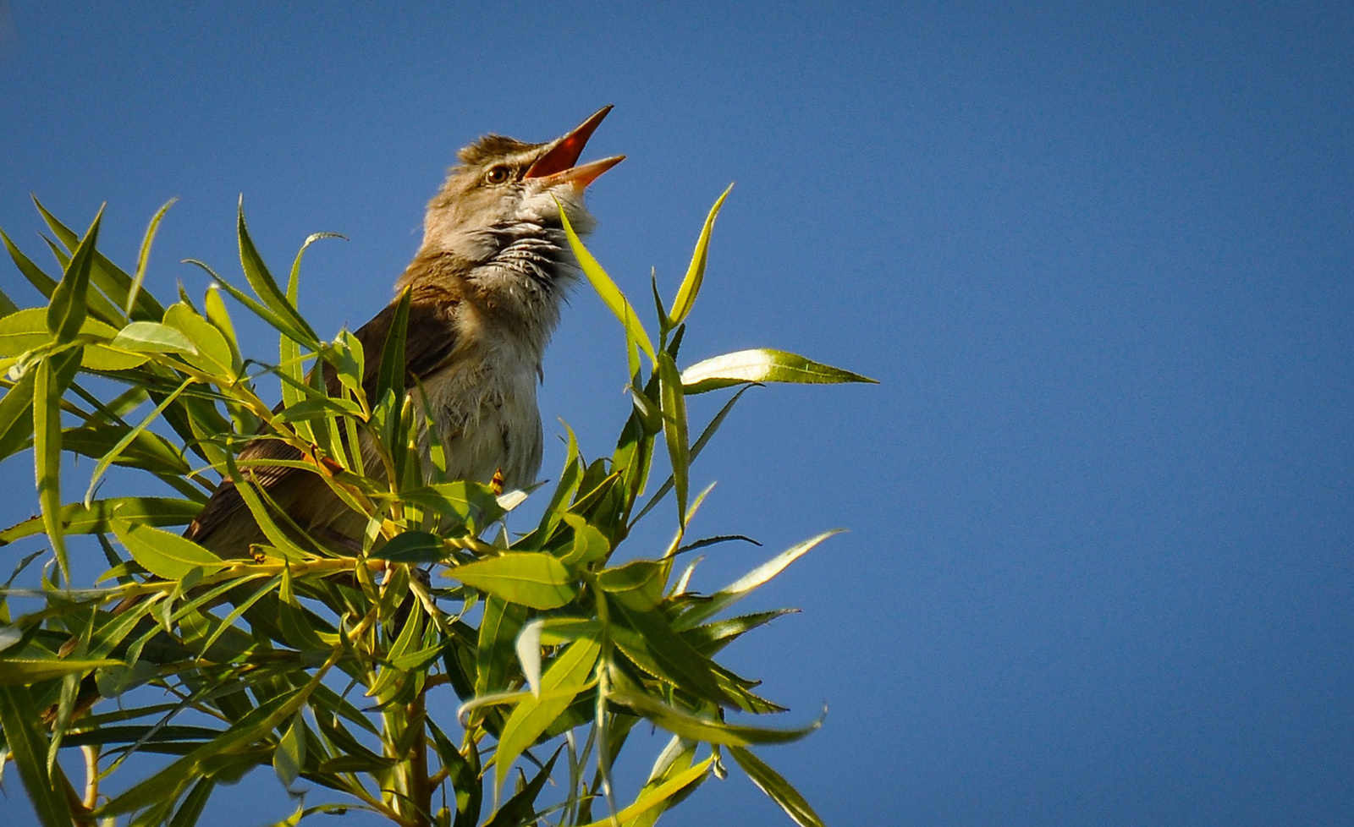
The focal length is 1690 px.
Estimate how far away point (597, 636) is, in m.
0.405
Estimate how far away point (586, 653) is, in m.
0.406
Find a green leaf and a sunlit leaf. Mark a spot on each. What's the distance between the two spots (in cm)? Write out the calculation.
Green leaf: at (52, 443), depth: about 41.1 cm
Sunlit leaf: at (707, 725), depth: about 38.5 cm
Gap across the image: about 17.1 cm
Depth gap = 41.1 - 38.5 = 2.6 cm
Total distance = sqrt(gap across the image^2 + depth gap^2) = sqrt(17.1^2 + 2.6^2) = 17.3 cm
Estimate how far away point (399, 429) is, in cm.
46.3
